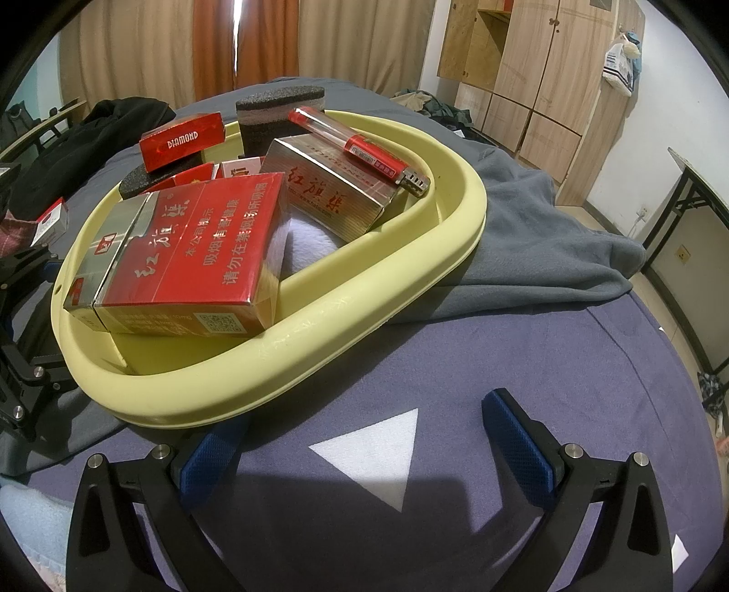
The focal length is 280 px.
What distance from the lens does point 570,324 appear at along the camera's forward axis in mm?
158

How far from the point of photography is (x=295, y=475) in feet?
0.332

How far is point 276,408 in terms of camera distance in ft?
0.394

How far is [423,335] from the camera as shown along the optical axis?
15.3 cm

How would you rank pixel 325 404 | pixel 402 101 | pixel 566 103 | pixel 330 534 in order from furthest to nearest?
pixel 402 101 → pixel 566 103 → pixel 325 404 → pixel 330 534

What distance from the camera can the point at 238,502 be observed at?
0.089m

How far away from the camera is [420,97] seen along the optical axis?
1.534 m

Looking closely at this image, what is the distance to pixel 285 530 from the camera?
85 mm

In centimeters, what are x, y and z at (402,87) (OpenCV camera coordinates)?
(24.3, -144.4, 151.1)

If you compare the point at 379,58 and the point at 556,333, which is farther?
the point at 379,58

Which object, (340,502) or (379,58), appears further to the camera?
(379,58)

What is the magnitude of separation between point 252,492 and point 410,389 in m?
0.088

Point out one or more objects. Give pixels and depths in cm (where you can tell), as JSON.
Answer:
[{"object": "silver-and-red cellophane-wrapped cigarette carton", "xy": [191, 254]}, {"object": "bed", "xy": [569, 364], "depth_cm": 14.1}, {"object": "orange curtains", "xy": [213, 41]}, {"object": "lighter", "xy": [359, 150]}]

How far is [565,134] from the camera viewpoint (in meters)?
1.154

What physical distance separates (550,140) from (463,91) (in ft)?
2.997

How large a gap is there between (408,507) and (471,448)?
0.134ft

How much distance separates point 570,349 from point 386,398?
124 mm

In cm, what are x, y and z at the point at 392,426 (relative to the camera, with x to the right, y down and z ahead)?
(1.2, 5.6, 12.0)
